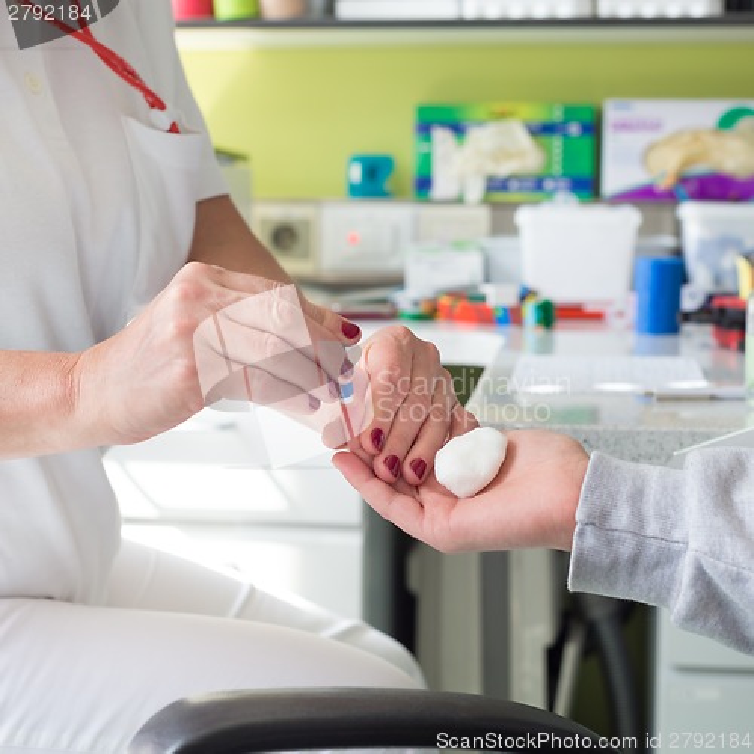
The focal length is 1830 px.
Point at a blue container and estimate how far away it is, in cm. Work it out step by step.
Location: (658, 294)
Edges: (656, 334), (659, 257)
Apparent size = sqrt((659 - 656)^2 + (334 - 257)^2) = 77 px
True size: about 7.5 cm
Distance = focal length * true size / apparent size = 1830 * 7.5 / 77 = 178.2 cm
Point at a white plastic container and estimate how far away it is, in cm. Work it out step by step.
Location: (578, 251)
Edges: (521, 240), (632, 261)
Apparent size = sqrt((632 - 521)^2 + (261 - 240)^2) = 113 px
True size: about 12.6 cm
Distance = focal length * true size / apparent size = 1830 * 12.6 / 113 = 204.1 cm
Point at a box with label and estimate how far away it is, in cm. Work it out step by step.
Location: (504, 151)
Edges: (416, 153), (594, 150)
Apparent size = sqrt((594 - 416)^2 + (153 - 150)^2) = 178 px
True size: about 22.1 cm
Distance = focal length * true size / apparent size = 1830 * 22.1 / 178 = 227.2 cm
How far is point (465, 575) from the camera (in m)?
1.864
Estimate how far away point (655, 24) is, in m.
2.129
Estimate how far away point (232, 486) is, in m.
1.754
